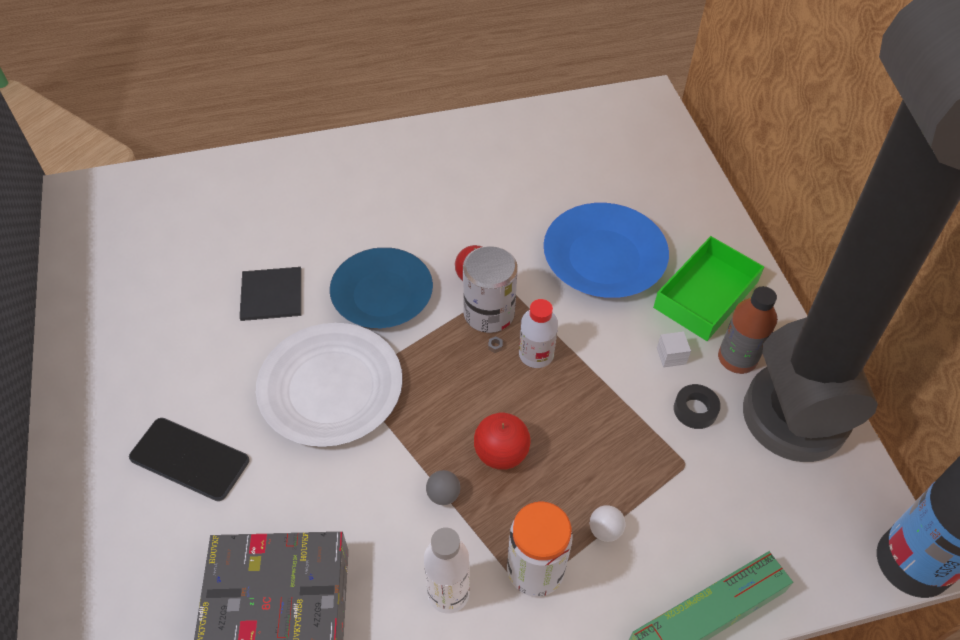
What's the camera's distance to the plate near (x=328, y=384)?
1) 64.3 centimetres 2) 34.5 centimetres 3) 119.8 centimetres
3) 119.8 centimetres
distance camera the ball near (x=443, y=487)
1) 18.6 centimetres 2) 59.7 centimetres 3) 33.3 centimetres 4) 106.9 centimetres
4) 106.9 centimetres
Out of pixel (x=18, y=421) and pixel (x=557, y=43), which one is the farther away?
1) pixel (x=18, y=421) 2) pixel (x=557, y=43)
2) pixel (x=557, y=43)
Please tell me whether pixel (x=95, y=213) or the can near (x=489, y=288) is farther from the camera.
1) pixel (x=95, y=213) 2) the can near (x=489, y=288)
1) pixel (x=95, y=213)
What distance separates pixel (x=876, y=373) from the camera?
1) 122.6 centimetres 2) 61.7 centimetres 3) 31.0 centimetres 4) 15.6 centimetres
1) 122.6 centimetres
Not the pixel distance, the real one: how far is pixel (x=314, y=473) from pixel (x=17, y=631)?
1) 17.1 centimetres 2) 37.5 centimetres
2) 37.5 centimetres
